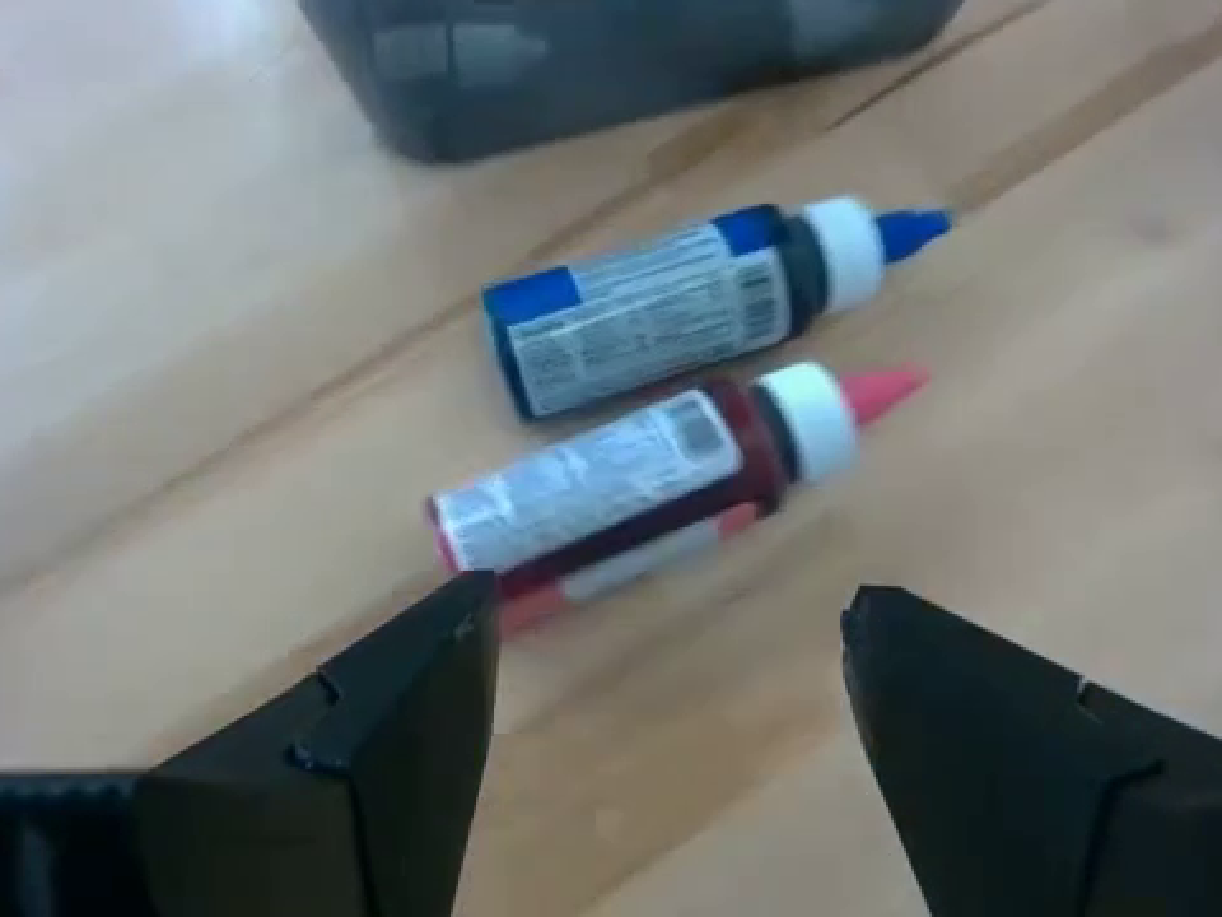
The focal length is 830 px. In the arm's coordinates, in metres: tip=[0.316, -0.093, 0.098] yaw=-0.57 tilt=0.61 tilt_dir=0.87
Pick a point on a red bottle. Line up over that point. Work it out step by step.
Red bottle: at (635, 485)
Spot straight below the gripper: (611, 642)
Offset right in the image ~ 0.001 m
Offset up in the image ~ 0.032 m
Image right, in the arm's axes = (cos(yaw), sin(yaw)) = (cos(-0.57), sin(-0.57)) = (0.842, -0.540)
Image up, in the arm's axes = (-sin(yaw), cos(yaw)) = (0.540, 0.842)
Move = offset right * image right + offset up * image up = 0.001 * (0.842, -0.540) + 0.032 * (0.540, 0.842) = (0.018, 0.026) m
Goal = tip + move = (0.316, -0.093) + (0.018, 0.026) = (0.334, -0.067) m
Distance to move = sqrt(0.018**2 + 0.026**2) = 0.032 m
Lined up before moving (within 0.02 m)? 0.032 >= 0.02, so no
